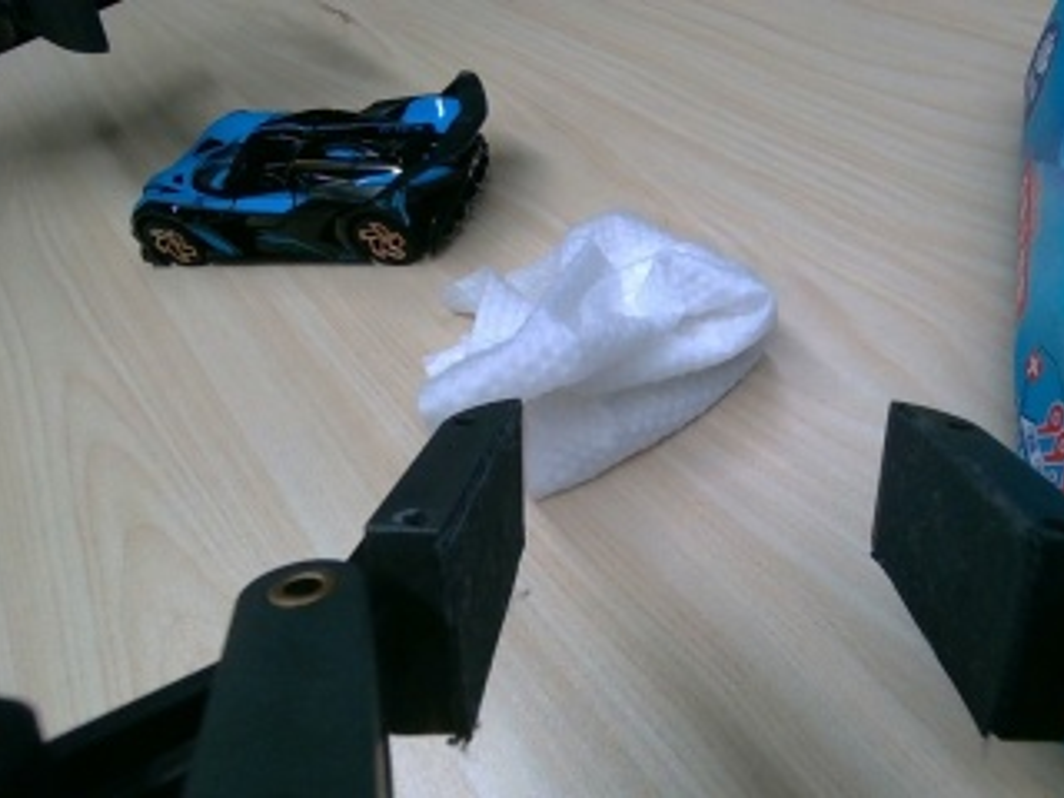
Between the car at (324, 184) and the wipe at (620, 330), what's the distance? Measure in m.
0.141 m
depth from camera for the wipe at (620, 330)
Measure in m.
0.162 m
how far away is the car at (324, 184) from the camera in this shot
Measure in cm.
24.2 cm
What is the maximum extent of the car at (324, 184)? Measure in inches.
5.2 in
